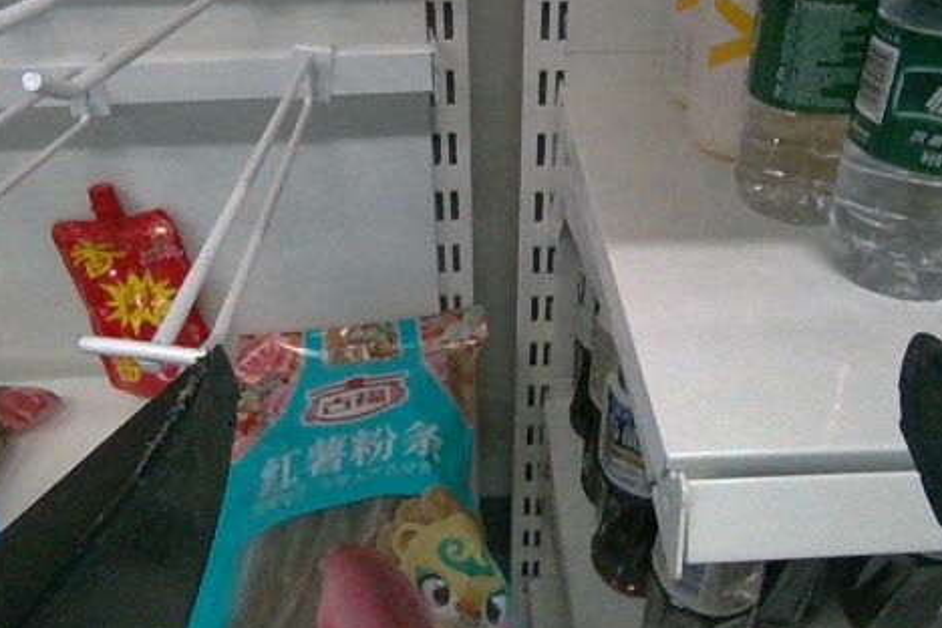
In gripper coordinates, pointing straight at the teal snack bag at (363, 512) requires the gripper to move down.
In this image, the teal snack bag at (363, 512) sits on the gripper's left.
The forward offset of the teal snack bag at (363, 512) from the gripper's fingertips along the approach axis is 25.0 centimetres.
